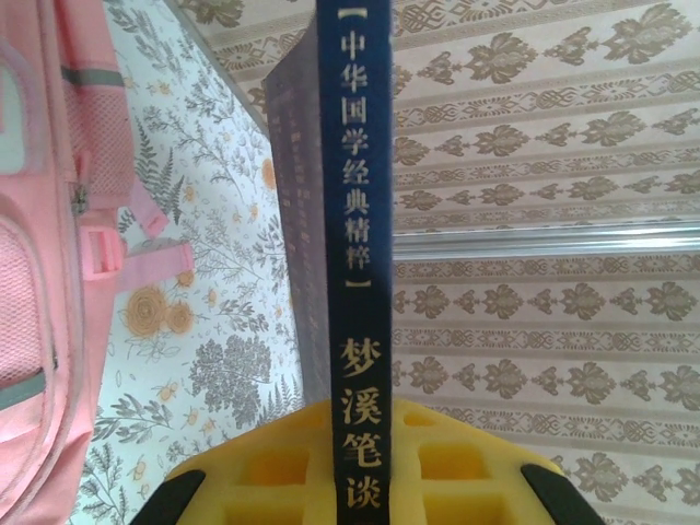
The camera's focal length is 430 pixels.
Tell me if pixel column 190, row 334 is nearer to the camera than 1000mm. Yes
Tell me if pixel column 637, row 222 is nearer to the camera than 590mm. No
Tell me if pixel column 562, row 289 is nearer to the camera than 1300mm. Yes
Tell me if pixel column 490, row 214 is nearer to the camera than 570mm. No
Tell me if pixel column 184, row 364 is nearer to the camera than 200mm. No
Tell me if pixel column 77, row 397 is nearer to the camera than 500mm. Yes
